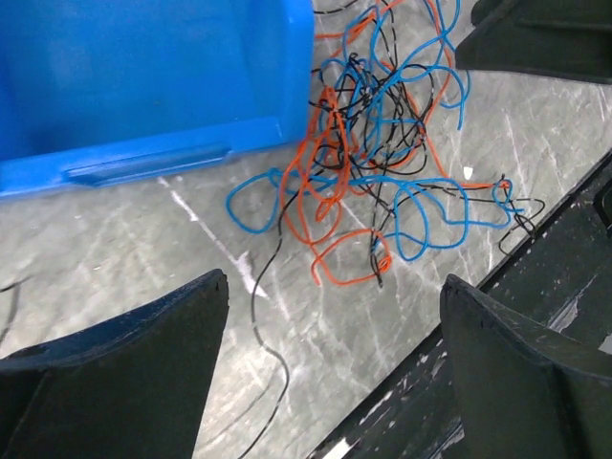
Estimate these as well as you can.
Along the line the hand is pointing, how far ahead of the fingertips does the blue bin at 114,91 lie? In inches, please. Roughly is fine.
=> 5 inches.
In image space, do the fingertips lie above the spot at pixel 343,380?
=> Yes.
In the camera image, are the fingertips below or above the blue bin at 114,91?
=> Below.
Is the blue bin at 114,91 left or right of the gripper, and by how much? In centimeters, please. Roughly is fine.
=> Left: 13 centimeters.
